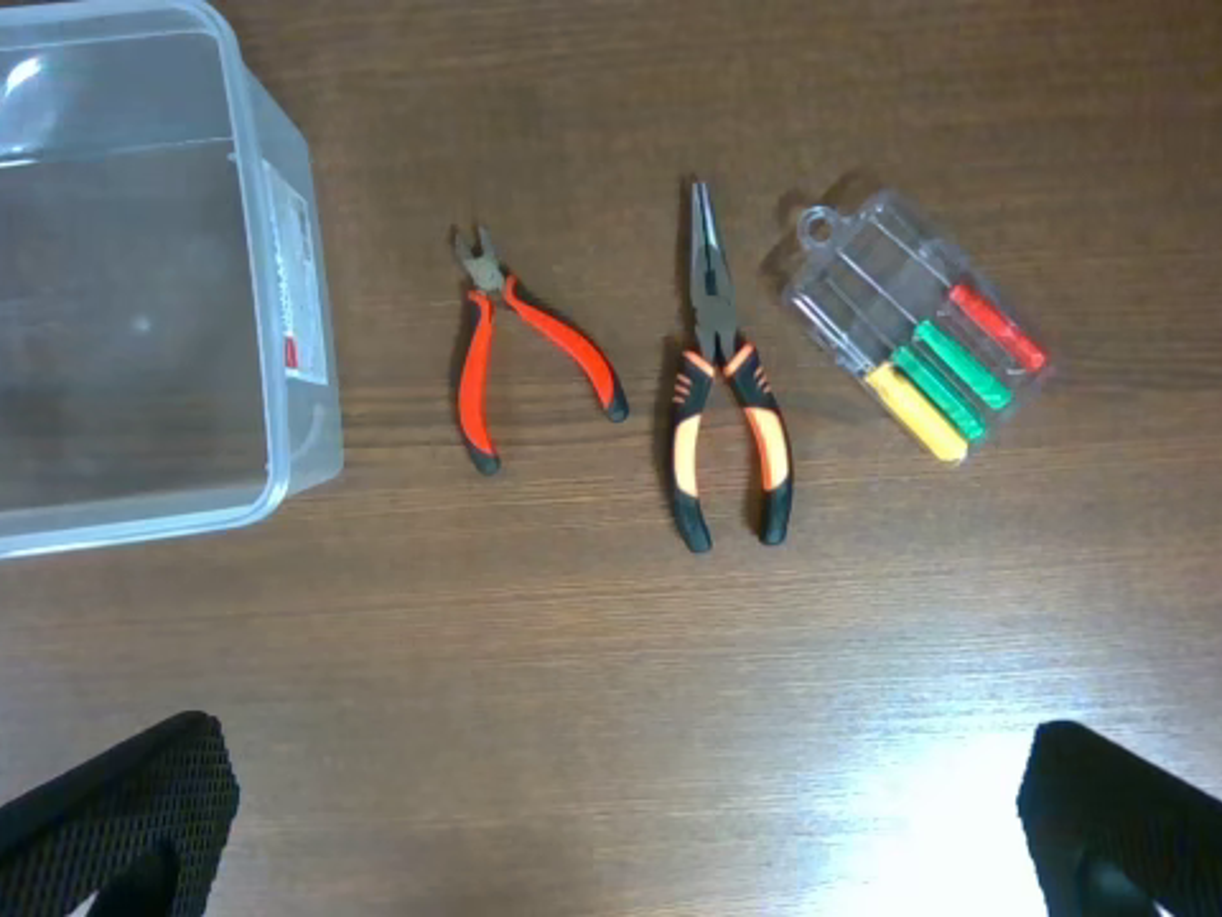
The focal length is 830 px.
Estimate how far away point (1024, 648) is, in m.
0.393
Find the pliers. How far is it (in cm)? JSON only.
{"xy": [495, 289], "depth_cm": 38.0}
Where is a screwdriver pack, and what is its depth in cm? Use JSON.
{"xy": [907, 317], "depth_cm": 38.0}
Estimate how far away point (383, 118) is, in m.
0.384
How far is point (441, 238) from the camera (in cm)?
38.5
